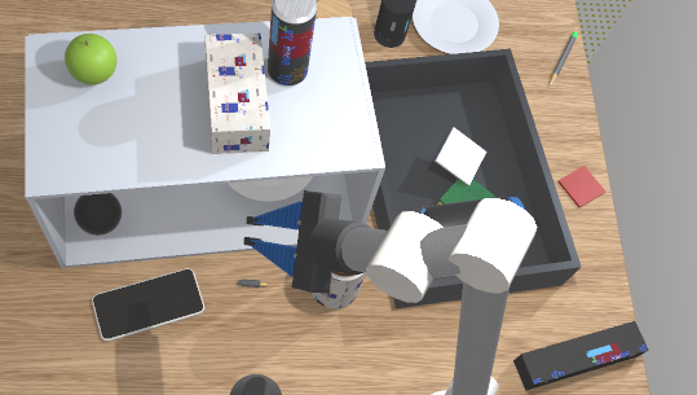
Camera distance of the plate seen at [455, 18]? ~144.2 centimeters
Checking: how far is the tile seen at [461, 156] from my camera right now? ~126.7 centimeters
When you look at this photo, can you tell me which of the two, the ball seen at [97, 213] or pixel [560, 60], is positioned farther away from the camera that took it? pixel [560, 60]
